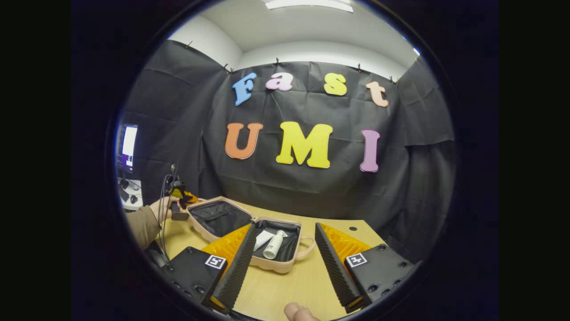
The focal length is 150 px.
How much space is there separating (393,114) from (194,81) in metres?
1.71

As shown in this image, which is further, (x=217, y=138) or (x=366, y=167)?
(x=217, y=138)

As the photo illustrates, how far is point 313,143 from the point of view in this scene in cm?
95.3

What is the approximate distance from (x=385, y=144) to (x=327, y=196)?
1.978 ft

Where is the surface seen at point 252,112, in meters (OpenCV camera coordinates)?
(-0.244, -0.570, 1.072)

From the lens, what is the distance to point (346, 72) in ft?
2.76

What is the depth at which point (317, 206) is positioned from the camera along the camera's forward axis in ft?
3.24

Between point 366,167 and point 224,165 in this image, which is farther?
point 224,165

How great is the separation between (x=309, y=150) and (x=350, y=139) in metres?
0.30

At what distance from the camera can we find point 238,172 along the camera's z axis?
3.682 ft

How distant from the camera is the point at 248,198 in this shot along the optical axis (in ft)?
3.67

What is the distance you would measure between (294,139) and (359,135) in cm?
45.5

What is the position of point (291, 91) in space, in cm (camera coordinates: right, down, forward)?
(6.5, -72.1, 95.7)

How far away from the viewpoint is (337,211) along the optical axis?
0.96m

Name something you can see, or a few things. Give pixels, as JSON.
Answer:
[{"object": "pink suitcase", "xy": [277, 266]}, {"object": "white bottle", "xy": [272, 247]}, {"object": "monitor", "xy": [129, 145]}]

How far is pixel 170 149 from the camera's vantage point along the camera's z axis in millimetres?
889

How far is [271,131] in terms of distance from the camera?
1033mm
